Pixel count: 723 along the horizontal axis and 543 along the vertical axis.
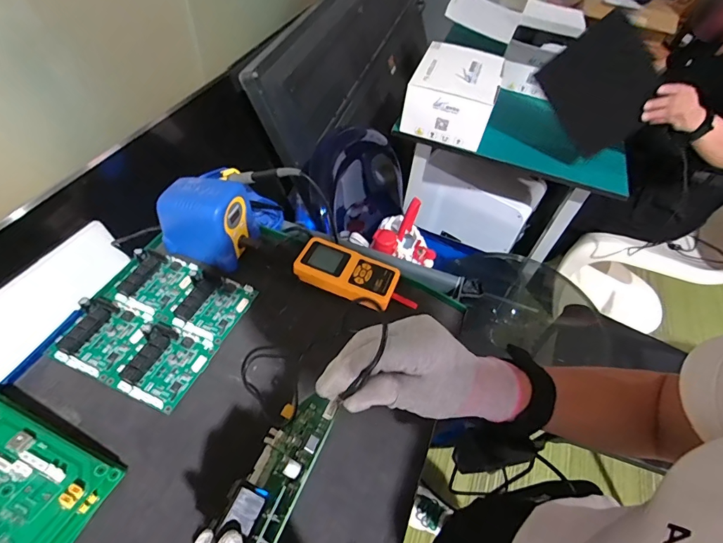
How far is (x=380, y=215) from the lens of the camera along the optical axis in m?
1.12

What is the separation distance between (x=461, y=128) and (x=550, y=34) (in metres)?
0.57

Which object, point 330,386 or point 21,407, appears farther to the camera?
point 21,407

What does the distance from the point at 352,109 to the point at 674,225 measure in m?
1.04

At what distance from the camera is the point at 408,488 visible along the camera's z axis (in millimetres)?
422

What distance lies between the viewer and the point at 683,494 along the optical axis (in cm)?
22.3

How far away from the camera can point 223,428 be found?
1.449 feet

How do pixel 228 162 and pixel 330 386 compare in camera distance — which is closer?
pixel 330 386

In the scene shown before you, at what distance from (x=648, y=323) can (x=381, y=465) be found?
57.92 inches

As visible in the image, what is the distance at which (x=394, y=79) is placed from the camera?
1481 millimetres

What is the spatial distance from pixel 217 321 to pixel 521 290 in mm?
1059

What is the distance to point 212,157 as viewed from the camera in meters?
1.43

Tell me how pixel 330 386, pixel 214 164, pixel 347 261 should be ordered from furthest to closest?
pixel 214 164, pixel 347 261, pixel 330 386

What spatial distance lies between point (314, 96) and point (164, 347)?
925 millimetres

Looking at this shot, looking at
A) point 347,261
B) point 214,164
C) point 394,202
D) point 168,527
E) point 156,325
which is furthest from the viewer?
point 214,164

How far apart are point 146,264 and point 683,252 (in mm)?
1438

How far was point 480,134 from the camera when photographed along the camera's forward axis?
95.6cm

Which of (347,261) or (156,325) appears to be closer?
(156,325)

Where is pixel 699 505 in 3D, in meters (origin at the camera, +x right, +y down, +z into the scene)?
(0.176, 0.122, 0.210)

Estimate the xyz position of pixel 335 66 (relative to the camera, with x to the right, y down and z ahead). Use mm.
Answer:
(-80, -642, 1262)

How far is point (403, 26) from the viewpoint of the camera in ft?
5.00

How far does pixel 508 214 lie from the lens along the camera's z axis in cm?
119.9

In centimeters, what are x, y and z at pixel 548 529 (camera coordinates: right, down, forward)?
(16.3, 22.5, 35.1)
